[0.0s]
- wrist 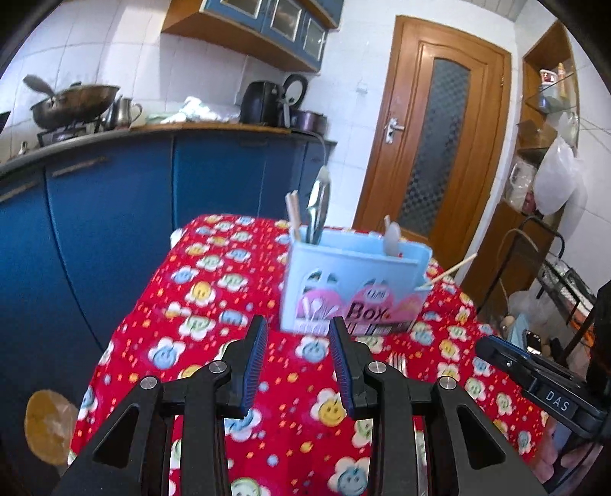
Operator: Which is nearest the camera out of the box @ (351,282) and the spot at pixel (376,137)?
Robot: box @ (351,282)
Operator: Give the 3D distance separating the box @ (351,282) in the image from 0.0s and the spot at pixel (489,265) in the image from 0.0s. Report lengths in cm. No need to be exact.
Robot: 134
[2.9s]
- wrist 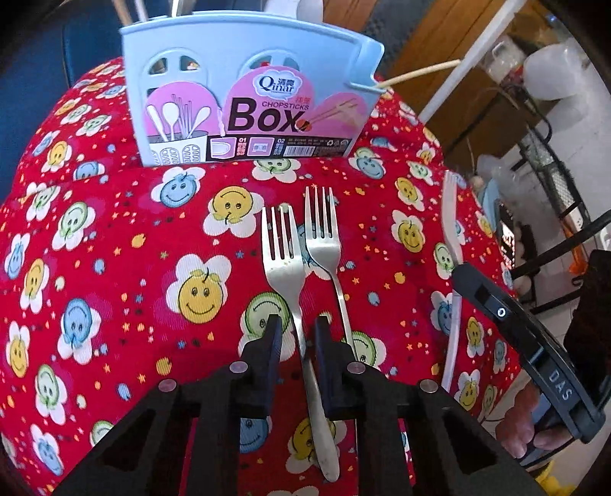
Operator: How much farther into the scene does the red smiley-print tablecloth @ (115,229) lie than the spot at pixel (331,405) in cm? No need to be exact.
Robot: 5
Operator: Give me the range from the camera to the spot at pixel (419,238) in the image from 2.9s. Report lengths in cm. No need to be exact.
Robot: 18
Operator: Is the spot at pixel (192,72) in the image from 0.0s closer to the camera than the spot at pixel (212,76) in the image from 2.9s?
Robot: no
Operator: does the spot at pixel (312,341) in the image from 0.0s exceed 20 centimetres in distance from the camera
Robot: yes
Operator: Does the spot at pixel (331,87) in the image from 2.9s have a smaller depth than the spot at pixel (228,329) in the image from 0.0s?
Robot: yes
